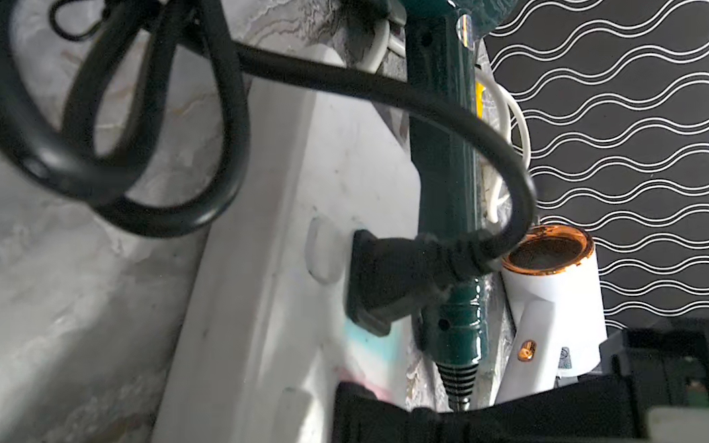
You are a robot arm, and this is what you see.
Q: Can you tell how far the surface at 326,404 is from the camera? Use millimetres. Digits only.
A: 115
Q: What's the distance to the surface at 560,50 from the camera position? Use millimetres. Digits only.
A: 540
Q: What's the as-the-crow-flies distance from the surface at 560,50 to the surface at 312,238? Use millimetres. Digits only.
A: 522
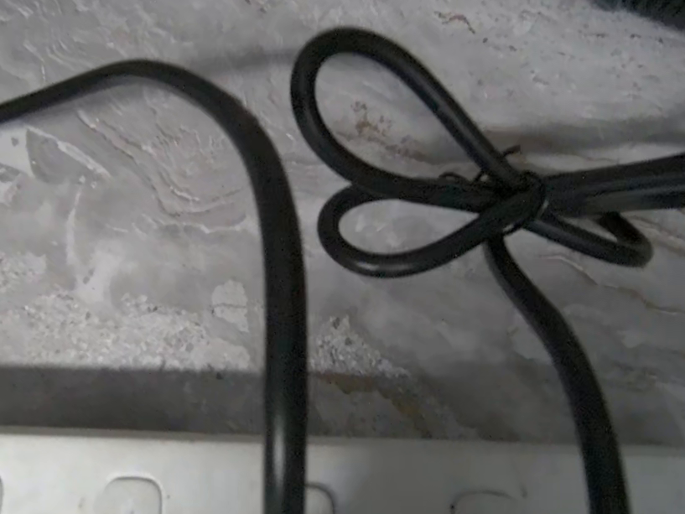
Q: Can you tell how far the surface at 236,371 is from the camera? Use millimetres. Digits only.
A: 168
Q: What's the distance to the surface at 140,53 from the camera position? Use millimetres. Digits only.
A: 211
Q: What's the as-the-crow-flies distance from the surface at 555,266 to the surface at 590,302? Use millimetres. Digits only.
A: 14
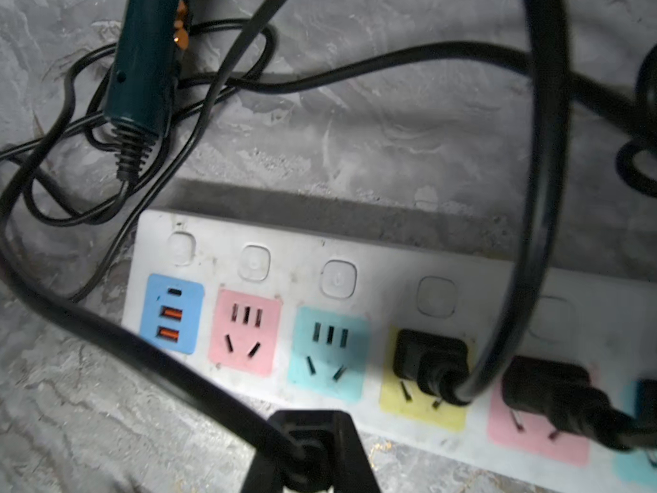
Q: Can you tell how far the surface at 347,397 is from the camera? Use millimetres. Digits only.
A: 140
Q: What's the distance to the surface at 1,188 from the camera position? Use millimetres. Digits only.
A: 224
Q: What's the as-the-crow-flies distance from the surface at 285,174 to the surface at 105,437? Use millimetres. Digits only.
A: 191
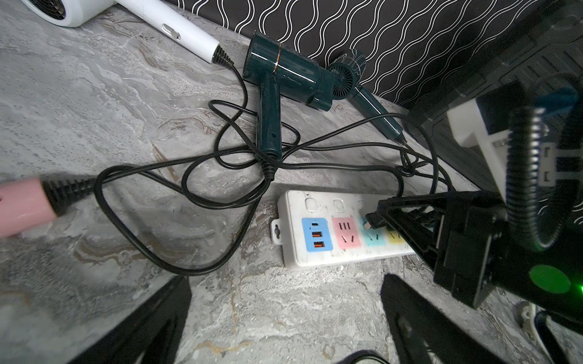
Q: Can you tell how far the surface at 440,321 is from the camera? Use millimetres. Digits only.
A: 66
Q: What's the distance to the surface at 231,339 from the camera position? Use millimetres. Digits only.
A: 173
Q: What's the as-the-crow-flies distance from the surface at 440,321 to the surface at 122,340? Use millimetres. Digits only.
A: 98
